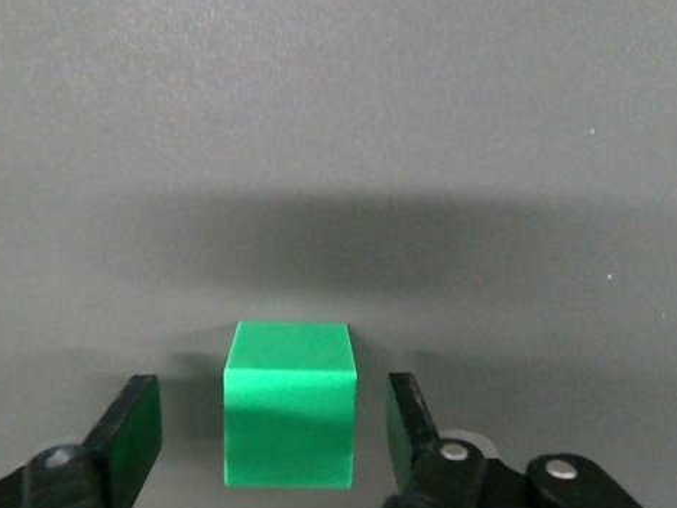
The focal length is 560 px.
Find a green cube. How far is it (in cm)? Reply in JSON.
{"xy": [291, 372], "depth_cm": 14.3}
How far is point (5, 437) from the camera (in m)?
0.181
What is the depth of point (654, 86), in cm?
16.4
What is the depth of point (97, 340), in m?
0.176
